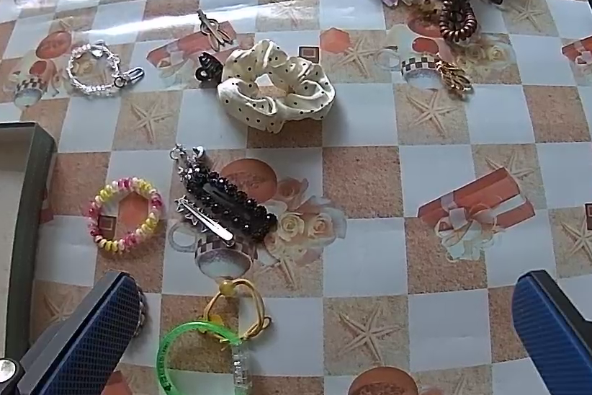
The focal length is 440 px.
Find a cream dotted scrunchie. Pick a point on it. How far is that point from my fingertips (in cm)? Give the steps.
Where the fingertips would meet: pixel (327, 273), depth ~ 12.9 cm
Cream dotted scrunchie: pixel (301, 78), depth ~ 38.5 cm
Ahead = object depth - fingertip depth = 38.5 - 12.9 = 25.6 cm
Right of the fingertips ~ -2.1 cm
Down from the fingertips ~ -9.9 cm
Total distance = sqrt(ahead**2 + right**2 + down**2) = sqrt(25.6**2 + (-2.1)**2 + (-9.9)**2) = 27.5 cm
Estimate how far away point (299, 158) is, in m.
0.38
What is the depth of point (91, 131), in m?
0.39
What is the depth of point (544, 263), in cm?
33.6
